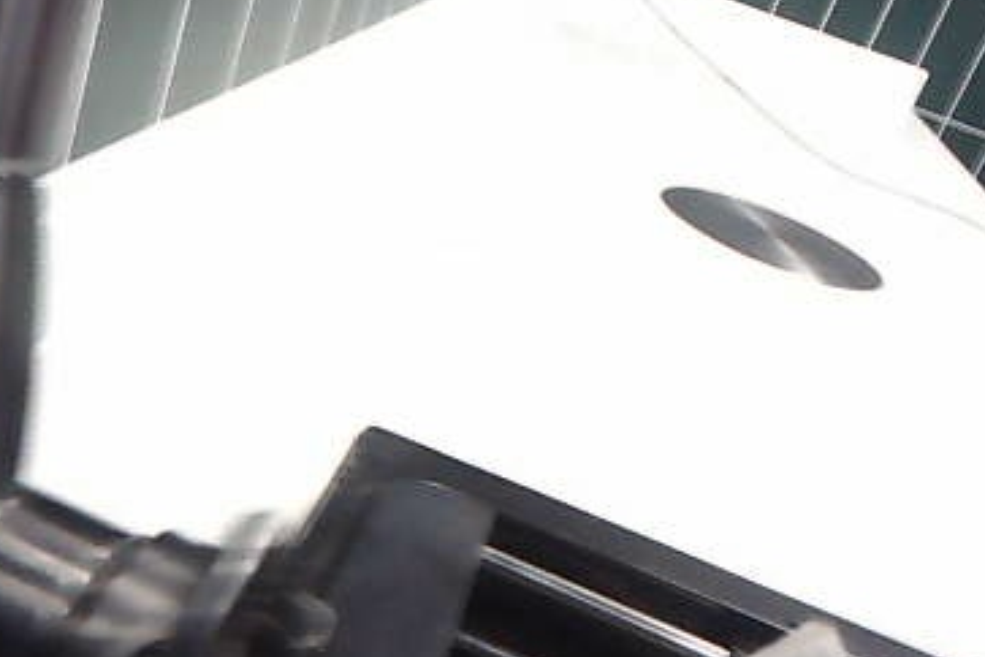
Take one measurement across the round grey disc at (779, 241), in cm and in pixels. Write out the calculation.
Actual span: about 16.4 cm
Edges: (662, 193), (880, 284)
Span in pixels = sqrt((880 - 662)^2 + (284 - 193)^2) = 236 px
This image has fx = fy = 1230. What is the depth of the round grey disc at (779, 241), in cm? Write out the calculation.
Distance = focal length * actual span / span in pixels = 1230 * 16.4 / 236 = 85.5 cm
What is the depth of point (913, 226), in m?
1.09
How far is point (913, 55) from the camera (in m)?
1.95
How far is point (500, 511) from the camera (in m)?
0.41
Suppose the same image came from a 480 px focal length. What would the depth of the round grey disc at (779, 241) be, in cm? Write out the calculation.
Distance = focal length * actual span / span in pixels = 480 * 16.4 / 236 = 33.4 cm
